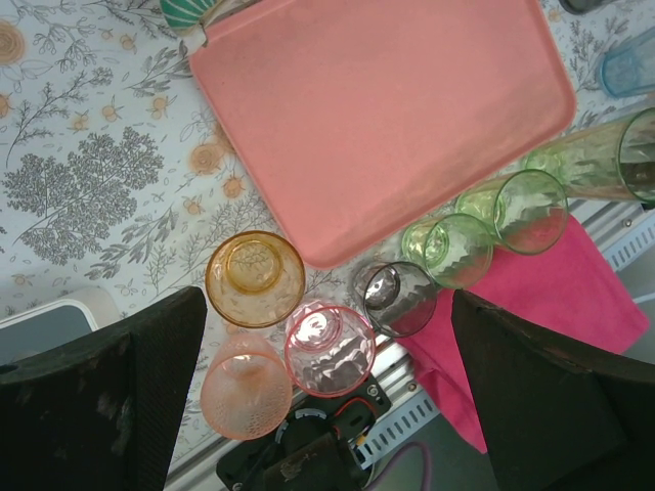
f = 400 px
Q1. how much further does the gripper need to advance to be level with the salmon-pink tray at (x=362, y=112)
A1. 12.1 in.

Q2. How far is the magenta cloth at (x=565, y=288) from me, looking through this camera?
A2. 18.0 in.

Q3. sideways move needed to align with the magenta cloth?
A3. Right 10.8 in.

Q4. how much to nudge the hand left or right for the salmon-pink tray
A4. Right 1.5 in.

